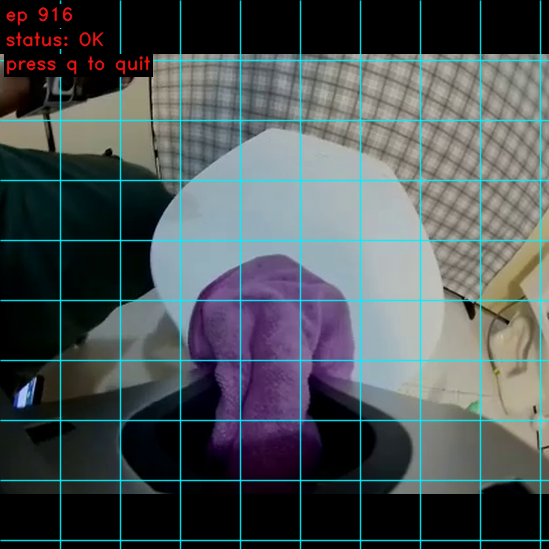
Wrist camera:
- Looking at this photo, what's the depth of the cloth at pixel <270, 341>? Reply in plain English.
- The cloth at pixel <270, 341> sits about 8.7 cm away.
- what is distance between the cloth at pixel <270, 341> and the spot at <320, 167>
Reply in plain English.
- Close to 40.8 cm.
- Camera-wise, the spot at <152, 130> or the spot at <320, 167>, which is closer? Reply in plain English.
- That would be the spot at <320, 167>.
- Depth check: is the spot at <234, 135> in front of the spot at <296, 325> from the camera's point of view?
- No.
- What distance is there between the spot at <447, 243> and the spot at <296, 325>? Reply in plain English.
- roughly 105.2 cm
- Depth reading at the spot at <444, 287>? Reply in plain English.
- Close to 91.7 cm.
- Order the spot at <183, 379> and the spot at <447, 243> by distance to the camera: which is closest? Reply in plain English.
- Closer: the spot at <183, 379>
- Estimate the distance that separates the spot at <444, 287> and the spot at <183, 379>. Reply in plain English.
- Roughly 130.6 cm in a straight line.
